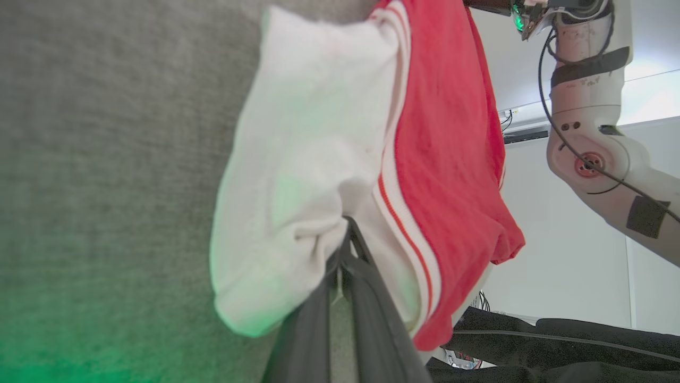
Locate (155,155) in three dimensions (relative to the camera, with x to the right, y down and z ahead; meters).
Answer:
(-0.038, -0.006, 0.054)

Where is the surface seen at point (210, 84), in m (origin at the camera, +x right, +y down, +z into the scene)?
(-0.032, -0.025, 0.065)

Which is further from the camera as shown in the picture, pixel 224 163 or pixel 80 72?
pixel 224 163

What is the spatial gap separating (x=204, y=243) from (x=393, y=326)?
5.0 cm

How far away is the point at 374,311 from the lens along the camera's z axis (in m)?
0.07

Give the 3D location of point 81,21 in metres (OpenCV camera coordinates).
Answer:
(-0.044, -0.028, 0.042)

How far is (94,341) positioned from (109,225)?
0.02m

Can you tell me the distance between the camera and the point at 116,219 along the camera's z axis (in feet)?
0.16

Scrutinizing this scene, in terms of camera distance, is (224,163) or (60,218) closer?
(60,218)

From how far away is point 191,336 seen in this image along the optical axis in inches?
2.59

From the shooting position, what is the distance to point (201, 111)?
6.3 centimetres

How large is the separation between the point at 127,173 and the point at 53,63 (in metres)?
0.02

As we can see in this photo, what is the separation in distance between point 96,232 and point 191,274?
0.02 m

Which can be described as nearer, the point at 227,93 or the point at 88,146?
the point at 88,146

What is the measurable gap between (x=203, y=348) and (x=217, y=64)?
2.95 inches

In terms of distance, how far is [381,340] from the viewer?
0.197ft

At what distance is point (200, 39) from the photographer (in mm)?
61

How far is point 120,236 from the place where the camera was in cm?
5.1

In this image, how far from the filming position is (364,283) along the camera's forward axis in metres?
0.07

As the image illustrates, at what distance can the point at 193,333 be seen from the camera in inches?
2.60

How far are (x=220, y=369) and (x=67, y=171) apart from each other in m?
0.07
